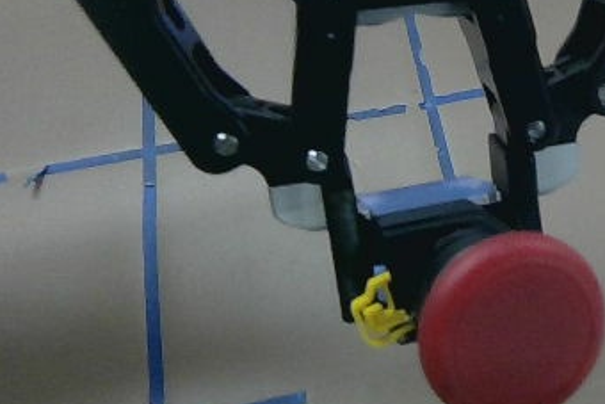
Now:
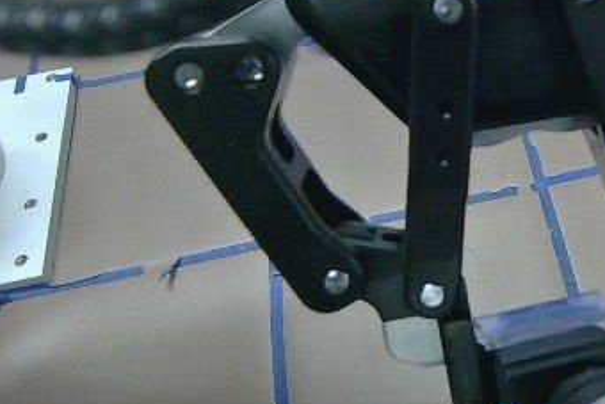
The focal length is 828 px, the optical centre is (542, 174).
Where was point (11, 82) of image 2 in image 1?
out of view
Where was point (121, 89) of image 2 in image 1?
out of view
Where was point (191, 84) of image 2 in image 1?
moved
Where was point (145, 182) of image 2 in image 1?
[10, 88]
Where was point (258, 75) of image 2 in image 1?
moved
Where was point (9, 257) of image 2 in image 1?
out of view
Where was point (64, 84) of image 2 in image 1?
out of view
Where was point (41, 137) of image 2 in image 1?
out of view
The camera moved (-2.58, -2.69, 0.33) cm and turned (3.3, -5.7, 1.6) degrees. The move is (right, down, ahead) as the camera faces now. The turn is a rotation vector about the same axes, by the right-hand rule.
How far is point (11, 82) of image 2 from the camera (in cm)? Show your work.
Same point in image 1: out of view, so can't triangulate
Depth by eye: about 83.5 cm
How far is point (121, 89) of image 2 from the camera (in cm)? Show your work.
Same point in image 1: out of view, so can't triangulate
Depth by eye: about 83.2 cm
